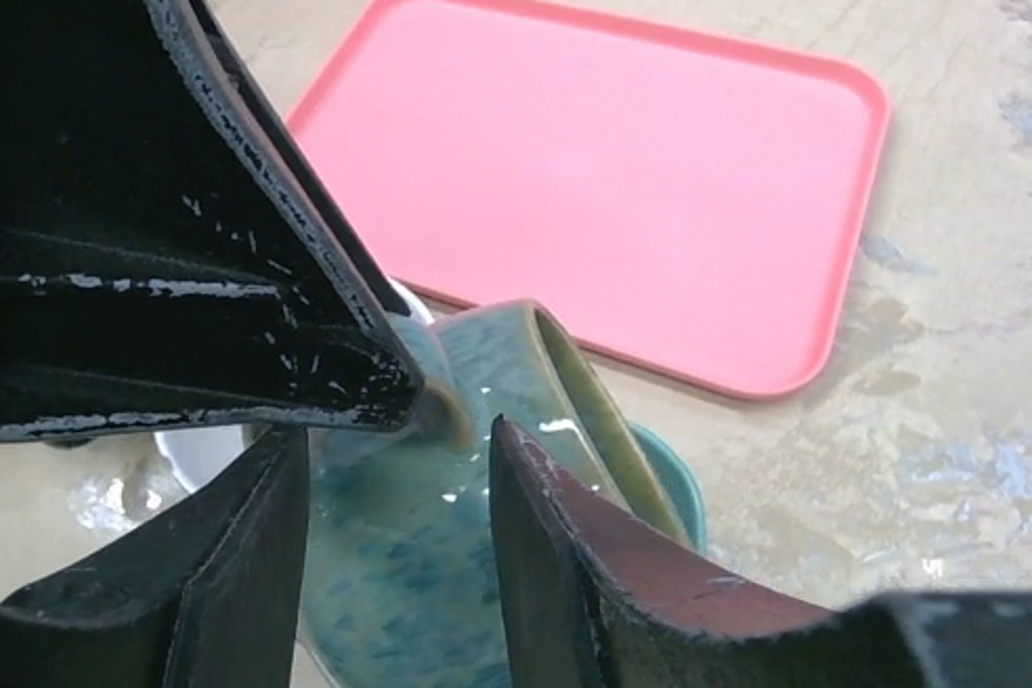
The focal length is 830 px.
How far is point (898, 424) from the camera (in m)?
0.35
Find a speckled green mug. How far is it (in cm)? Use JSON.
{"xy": [401, 615], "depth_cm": 16.1}
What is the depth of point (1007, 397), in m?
0.35
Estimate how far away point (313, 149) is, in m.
0.47
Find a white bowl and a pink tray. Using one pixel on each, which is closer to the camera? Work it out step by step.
White bowl: at (196, 452), depth ≈ 29.8 cm
Pink tray: at (663, 181), depth ≈ 43.1 cm
Depths: 29.8 < 43.1
Answer: white bowl
